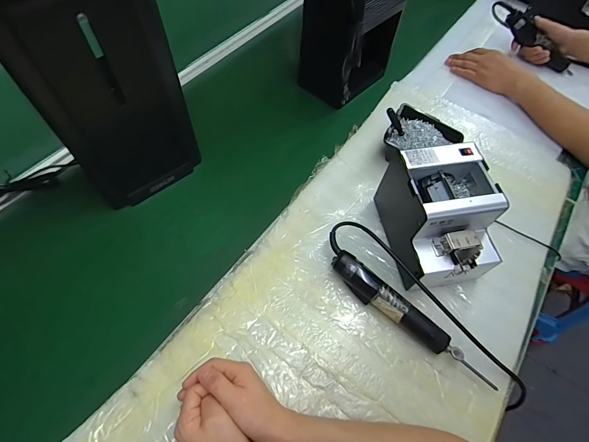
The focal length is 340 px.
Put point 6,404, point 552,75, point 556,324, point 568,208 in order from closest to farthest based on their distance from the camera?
point 6,404, point 568,208, point 552,75, point 556,324

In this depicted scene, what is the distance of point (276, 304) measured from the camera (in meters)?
0.523

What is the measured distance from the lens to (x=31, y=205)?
24.82 inches

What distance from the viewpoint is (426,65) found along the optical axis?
906 mm

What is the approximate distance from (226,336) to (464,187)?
438 millimetres

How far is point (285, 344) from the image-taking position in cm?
49.3

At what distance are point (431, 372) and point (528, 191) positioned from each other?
41.7 centimetres

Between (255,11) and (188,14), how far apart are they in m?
0.226

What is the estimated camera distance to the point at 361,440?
38.7 cm

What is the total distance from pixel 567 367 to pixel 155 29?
5.216 ft

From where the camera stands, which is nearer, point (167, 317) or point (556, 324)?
point (167, 317)

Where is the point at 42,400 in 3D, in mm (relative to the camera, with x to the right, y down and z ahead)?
(-432, 309, 577)

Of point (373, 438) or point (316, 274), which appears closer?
point (373, 438)

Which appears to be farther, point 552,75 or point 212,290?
point 552,75

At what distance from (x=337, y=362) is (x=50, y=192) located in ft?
1.988

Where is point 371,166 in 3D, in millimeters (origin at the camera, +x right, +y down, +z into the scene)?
(155, -110, 677)

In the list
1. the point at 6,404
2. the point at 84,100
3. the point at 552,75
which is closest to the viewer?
the point at 84,100

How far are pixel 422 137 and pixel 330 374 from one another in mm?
457

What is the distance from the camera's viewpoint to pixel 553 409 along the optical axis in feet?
3.688

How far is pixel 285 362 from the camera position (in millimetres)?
481

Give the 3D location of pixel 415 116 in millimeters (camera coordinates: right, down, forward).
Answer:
(246, -212, 683)

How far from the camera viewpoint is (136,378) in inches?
18.06

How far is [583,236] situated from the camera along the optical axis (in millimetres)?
820
